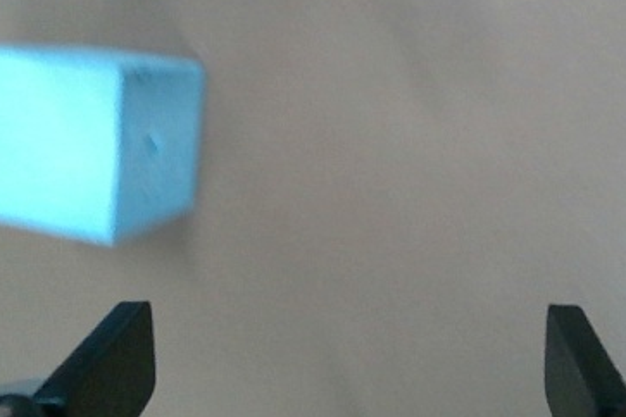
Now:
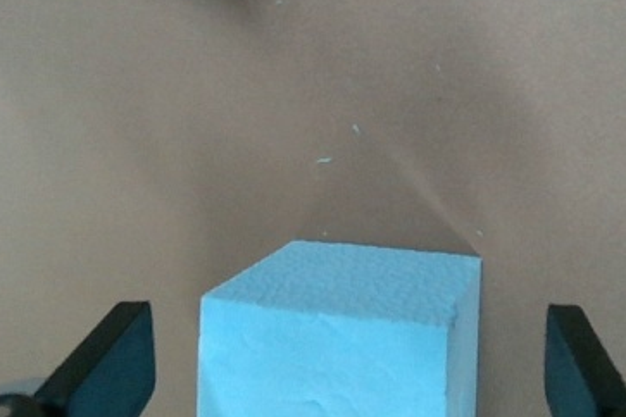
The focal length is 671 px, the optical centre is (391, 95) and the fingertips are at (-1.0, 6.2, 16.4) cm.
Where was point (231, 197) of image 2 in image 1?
[43, 14]
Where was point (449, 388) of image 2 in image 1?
[122, 115]
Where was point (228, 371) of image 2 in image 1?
out of view
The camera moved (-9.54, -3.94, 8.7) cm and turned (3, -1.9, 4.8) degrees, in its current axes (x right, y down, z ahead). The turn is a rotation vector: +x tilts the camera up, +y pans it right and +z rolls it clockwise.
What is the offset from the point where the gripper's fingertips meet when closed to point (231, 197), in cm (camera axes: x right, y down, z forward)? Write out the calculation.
Same point in image 1: (43, 14)
Lens distortion: small
Corrected for the turn = (43, 14) rotated by (-3, 1.9, -4.8) degrees = (68, 78)
Parallax in x = 68 - 231 = -163 px
Pixels from centre = 68 - 391 = -323 px
Depth = (focal length * move right - pixels from centre * move ahead) / parallax = (671 * (-9.54) - (-323) * 8.7) / (-163) = (-6401.34 - (-2810.1)) / (-163) = -3591.24 / (-163) = 22.0 cm
Right of the camera = (x - centre x) * depth / focal length = (231 - 391) * 22.0 / 671 = -5.2 cm
Down from the camera = (y - centre y) * depth / focal length = (197 - 95) * 22.0 / 671 = 3.3 cm
Offset = (right, down, depth) - fingertips = (-5.2, 3.3, 22.0) - (-1.0, 6.2, 16.4) = (-4.2, -2.9, 5.6) cm
If I closed now, would that point be between the fingertips? no
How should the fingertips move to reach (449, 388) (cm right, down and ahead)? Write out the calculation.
Same point in image 1: (122, 115)
Lens distortion: small
Corrected for the turn = (122, 115) rotated by (-3, 1.9, -4.8) degrees = (151, 171)
Parallax in x = 151 - 449 = -298 px
Pixels from centre = 151 - 391 = -240 px
Depth = (focal length * move right - pixels from centre * move ahead) / parallax = (671 * (-9.54) - (-240) * 8.7) / (-298) = (-6401.34 - (-2088)) / (-298) = -4313.34 / (-298) = 14.5 cm
Right of the camera = (x - centre x) * depth / focal length = (449 - 391) * 14.5 / 671 = 1.3 cm
Down from the camera = (y - centre y) * depth / focal length = (388 - 95) * 14.5 / 671 = 6.3 cm
Offset = (right, down, depth) - fingertips = (1.3, 6.3, 14.5) - (-1.0, 6.2, 16.4) = (2.3, 0.1, -1.9) cm
If I closed now, would that point be between the fingertips? maybe
